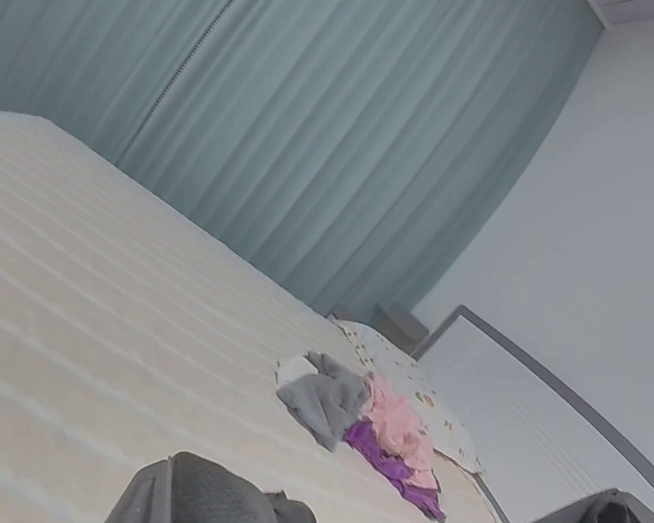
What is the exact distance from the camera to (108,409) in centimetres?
30.3

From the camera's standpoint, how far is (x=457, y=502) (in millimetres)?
903

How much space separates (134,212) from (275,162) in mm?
891

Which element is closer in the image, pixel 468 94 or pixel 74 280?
pixel 74 280

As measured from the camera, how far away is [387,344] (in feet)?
5.169

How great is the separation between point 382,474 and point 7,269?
2.470 feet

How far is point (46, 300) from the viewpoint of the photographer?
1.154ft

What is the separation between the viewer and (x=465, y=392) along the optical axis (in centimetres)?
151.4

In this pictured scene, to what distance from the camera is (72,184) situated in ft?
2.385

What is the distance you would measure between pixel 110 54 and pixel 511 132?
2055mm

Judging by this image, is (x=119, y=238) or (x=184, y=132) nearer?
(x=119, y=238)

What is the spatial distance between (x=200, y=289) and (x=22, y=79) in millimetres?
1487

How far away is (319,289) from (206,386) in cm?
148.1

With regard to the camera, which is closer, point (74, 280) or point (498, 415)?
point (74, 280)

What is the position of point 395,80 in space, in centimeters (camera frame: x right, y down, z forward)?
(36.1, -84.0, 175.1)

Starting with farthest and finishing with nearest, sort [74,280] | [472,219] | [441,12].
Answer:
[472,219] > [441,12] > [74,280]

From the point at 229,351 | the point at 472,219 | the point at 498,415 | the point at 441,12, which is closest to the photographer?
the point at 229,351

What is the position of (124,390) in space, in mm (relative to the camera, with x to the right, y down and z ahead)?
(-211, 143, 345)

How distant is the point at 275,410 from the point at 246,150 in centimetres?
132.2

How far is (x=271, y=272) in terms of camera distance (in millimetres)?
1853

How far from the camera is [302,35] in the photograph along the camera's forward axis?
1569mm

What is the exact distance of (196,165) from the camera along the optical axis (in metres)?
1.593

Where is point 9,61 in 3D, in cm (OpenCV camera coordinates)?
(-137.4, -100.0, 118.1)
